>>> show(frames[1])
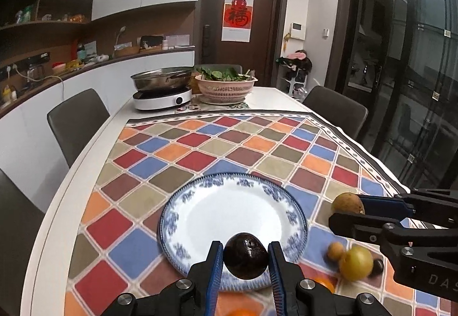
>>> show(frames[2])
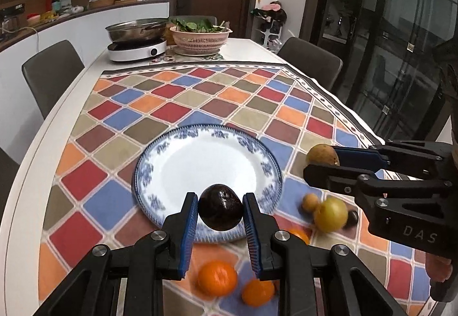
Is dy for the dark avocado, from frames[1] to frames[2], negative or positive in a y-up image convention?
positive

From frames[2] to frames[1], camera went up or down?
up

